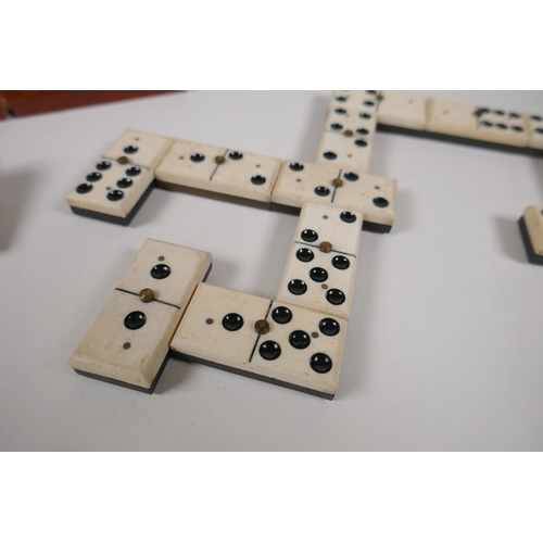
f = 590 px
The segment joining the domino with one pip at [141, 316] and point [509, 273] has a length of one hundred eleven millimetres.
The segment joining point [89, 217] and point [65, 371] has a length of fifty-six millimetres.
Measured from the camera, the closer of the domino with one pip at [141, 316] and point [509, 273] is the domino with one pip at [141, 316].
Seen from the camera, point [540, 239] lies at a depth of one hundred eighty-one millimetres.
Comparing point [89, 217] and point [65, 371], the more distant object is point [89, 217].
